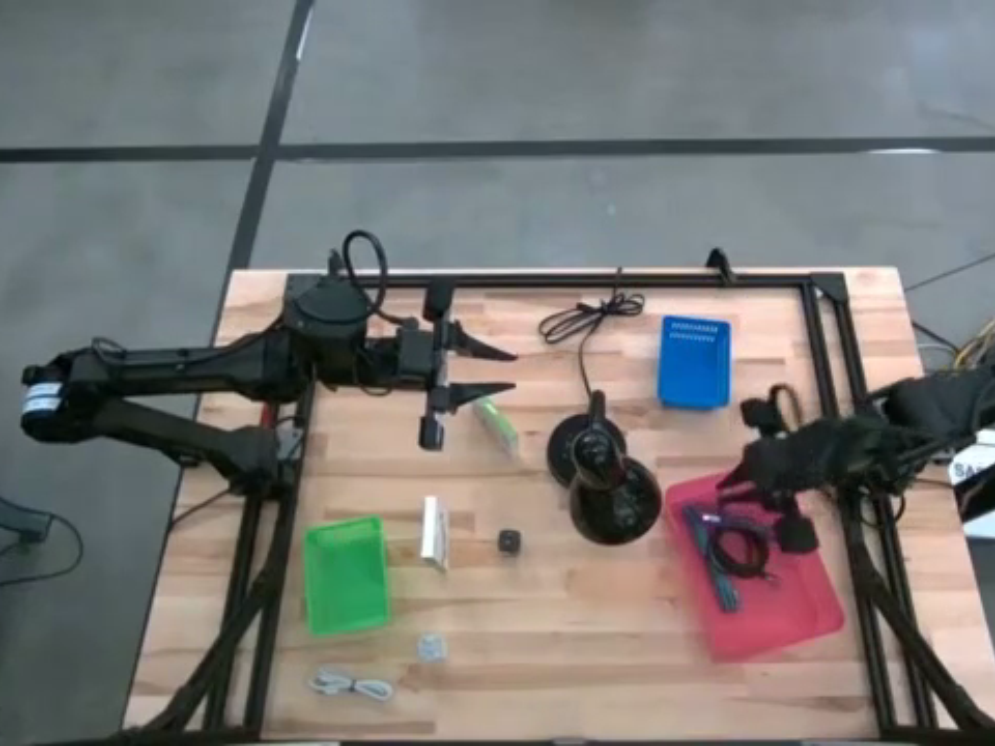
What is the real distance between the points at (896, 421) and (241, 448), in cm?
80.7
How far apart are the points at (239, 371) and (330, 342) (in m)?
0.126
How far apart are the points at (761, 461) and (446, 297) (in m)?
0.382
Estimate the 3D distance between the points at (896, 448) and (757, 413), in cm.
16.4
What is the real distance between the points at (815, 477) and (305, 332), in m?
0.560
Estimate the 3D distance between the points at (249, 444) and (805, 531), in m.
0.715
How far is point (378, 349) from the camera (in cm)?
69.3
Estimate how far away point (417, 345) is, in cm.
64.3
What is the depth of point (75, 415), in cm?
67.9
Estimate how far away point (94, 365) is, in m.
0.664
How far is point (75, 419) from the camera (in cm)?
68.2
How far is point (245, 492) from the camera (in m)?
0.940
